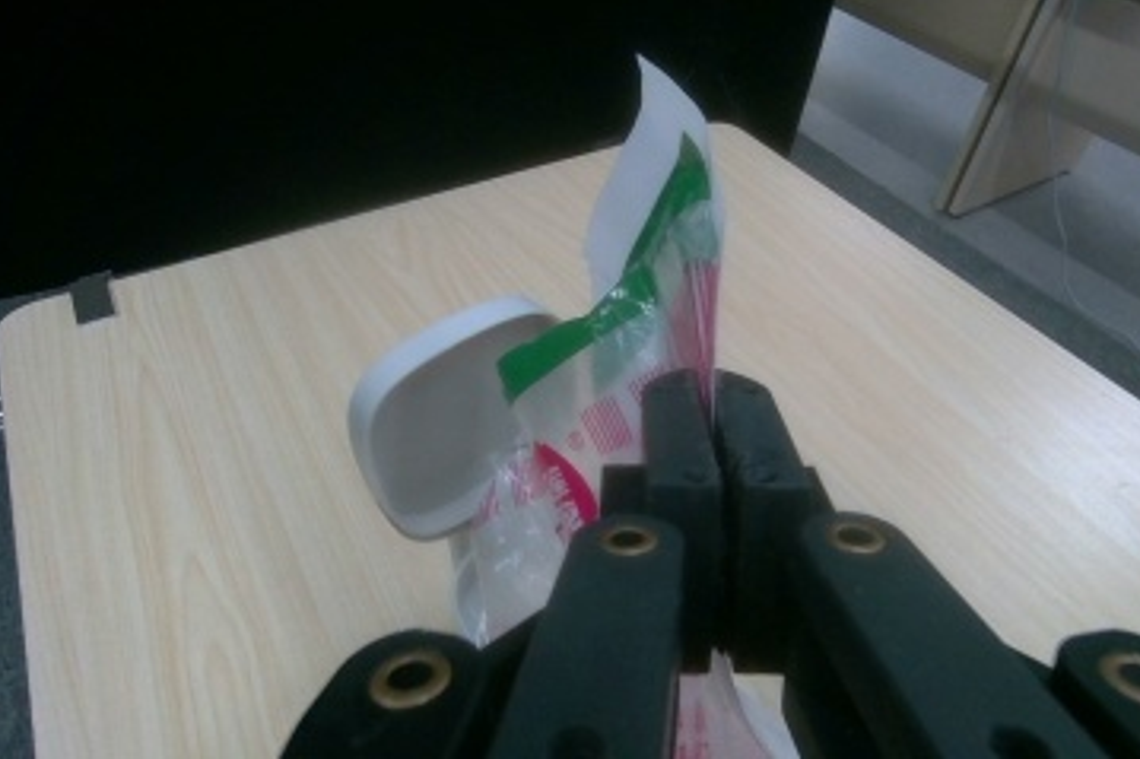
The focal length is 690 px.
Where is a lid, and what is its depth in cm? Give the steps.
Location: (430, 417)
Edges: (381, 504), (509, 295)
Size in pixels = sqrt((509 - 381)^2 + (504 - 295)^2) = 245 px
True size: about 7.3 cm
Distance = focal length * true size / size in pixels = 690 * 7.3 / 245 = 20.6 cm
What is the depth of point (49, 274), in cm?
72.9
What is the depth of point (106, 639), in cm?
30.1
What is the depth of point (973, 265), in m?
1.670
